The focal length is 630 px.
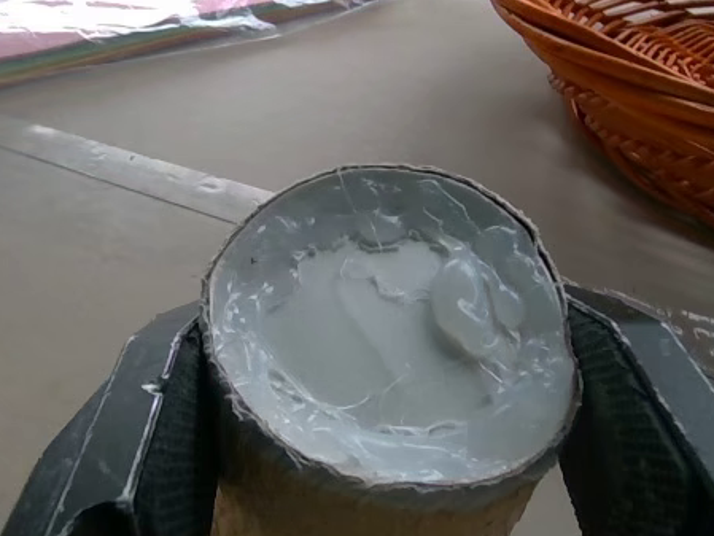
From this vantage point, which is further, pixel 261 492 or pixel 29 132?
pixel 29 132

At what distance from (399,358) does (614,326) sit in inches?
1.06

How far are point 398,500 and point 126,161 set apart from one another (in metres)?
0.19

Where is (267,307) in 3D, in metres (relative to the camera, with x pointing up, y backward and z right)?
(-0.005, -0.085, -0.012)

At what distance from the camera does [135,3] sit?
299 millimetres

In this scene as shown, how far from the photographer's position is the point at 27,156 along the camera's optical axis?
21.9 cm

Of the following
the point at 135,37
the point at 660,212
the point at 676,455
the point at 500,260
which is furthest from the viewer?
the point at 135,37

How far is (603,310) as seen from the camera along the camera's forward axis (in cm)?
8.3

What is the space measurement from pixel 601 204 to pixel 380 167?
15.8cm

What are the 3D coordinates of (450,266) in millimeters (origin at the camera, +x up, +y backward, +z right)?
(0, -89, 13)

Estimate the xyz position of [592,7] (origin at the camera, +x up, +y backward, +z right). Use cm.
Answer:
(12.9, -30.9, 11.6)

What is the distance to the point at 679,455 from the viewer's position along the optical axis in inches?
2.51

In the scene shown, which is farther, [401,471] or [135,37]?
[135,37]

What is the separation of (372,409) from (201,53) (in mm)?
258

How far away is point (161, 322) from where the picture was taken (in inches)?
3.31

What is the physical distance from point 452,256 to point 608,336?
0.02m

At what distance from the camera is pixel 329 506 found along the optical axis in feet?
0.25

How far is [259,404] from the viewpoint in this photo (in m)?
0.08

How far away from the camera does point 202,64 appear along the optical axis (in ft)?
0.94

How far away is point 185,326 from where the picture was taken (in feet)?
0.27

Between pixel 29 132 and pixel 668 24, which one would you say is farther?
pixel 668 24

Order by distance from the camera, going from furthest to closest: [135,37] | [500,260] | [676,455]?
[135,37] > [500,260] > [676,455]

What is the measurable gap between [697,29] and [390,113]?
6.72 inches
